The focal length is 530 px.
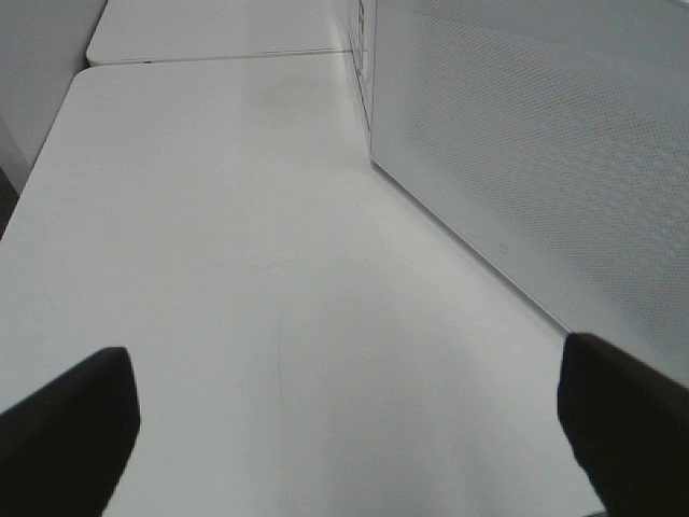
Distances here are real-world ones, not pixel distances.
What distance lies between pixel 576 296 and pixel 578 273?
0.066ft

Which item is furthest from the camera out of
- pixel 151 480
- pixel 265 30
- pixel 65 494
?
pixel 265 30

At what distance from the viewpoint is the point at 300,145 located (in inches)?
22.90

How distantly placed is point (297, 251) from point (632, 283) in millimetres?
261

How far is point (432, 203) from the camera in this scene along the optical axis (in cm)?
49.9

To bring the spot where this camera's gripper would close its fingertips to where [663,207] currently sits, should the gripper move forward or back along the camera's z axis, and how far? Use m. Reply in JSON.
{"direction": "forward", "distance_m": 0.176}

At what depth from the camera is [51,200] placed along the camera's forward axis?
52.9cm

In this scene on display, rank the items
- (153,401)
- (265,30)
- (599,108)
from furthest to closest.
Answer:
(265,30), (153,401), (599,108)

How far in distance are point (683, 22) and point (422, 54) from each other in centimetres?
20.8

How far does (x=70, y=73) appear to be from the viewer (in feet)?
2.314

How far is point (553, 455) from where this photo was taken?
0.347 m

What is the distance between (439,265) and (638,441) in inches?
14.48

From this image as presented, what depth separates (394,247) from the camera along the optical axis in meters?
0.475

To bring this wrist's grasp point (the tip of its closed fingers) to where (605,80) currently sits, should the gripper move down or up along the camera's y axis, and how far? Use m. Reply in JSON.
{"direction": "up", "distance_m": 0.118}

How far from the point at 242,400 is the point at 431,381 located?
135mm

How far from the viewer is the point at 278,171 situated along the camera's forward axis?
552 millimetres

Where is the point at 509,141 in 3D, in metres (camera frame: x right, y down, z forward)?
(0.119, -0.066, 0.379)

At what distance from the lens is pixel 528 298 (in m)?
0.434

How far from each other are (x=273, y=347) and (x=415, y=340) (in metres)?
0.108

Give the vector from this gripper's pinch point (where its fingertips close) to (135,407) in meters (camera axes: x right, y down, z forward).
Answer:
(-0.047, 0.007, 0.000)

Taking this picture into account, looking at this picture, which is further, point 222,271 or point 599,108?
point 222,271

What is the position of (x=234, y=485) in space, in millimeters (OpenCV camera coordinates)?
(-68, 158, 338)

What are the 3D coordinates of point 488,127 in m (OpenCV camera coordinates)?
(0.108, -0.079, 0.393)

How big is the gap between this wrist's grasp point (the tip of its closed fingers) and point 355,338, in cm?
29.4

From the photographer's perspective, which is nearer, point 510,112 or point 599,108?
point 599,108

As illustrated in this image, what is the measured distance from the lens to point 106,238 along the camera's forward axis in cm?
49.1

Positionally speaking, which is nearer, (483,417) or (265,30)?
(483,417)
